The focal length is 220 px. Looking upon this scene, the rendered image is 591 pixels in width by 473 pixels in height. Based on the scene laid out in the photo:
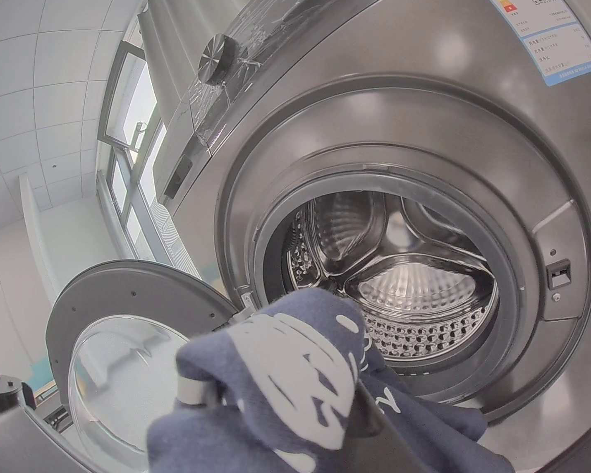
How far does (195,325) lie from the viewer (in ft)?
0.982

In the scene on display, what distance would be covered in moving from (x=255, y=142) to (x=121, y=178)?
324.2cm

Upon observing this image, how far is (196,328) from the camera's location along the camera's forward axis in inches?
11.77

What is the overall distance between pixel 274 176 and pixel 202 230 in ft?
0.580

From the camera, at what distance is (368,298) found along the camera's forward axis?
55.2cm

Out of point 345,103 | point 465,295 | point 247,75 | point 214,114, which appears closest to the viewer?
point 345,103

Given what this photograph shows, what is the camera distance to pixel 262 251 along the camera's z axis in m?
0.271

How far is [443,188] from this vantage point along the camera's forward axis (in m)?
0.135

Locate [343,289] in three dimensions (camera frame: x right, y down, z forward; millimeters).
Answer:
(136, 150, 593)

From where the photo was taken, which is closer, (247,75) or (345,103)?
(345,103)

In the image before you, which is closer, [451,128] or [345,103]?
[451,128]

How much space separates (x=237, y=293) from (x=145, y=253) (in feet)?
10.145

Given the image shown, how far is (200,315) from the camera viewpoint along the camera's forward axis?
30.2 cm

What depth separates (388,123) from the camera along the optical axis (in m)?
0.144

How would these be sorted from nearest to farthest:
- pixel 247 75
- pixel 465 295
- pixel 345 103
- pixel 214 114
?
pixel 345 103 < pixel 247 75 < pixel 214 114 < pixel 465 295

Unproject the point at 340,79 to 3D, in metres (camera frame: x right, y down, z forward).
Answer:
(0.033, -0.125, 0.145)

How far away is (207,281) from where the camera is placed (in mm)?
393

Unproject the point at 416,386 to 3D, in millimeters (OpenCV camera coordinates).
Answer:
(165, 210, 232)

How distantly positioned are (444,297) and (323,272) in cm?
32.6

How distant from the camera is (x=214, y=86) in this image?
0.682ft

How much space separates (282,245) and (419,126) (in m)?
0.225

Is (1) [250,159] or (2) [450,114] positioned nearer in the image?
(2) [450,114]

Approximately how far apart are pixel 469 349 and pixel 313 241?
1.463ft
